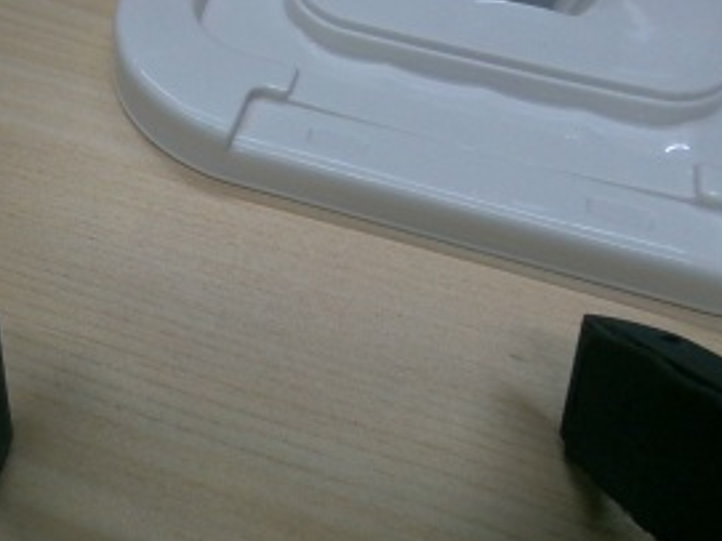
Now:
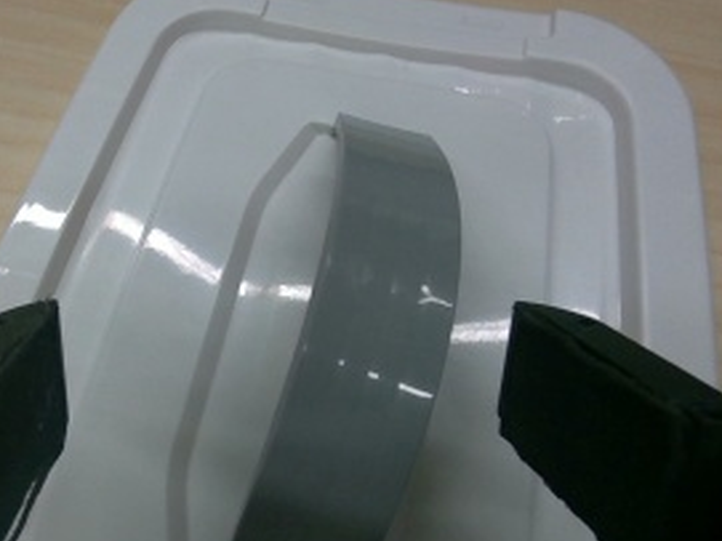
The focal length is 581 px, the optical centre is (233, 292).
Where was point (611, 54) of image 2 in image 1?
out of view
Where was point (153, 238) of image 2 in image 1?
out of view
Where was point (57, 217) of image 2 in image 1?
out of view
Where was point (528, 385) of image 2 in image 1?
on the gripper
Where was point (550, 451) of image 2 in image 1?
on the gripper
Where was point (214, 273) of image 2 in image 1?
out of view
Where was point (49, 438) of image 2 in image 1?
on the gripper
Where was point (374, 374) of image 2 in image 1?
out of view
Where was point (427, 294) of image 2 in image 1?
out of view
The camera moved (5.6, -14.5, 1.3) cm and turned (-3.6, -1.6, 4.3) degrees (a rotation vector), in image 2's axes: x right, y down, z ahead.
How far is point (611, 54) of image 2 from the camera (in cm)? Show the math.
Same point in image 1: out of view, so can't triangulate
Depth by eye ≈ 17.0 cm
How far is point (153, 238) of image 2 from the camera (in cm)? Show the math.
Same point in image 1: out of view, so can't triangulate
Depth by eye ≈ 16.1 cm
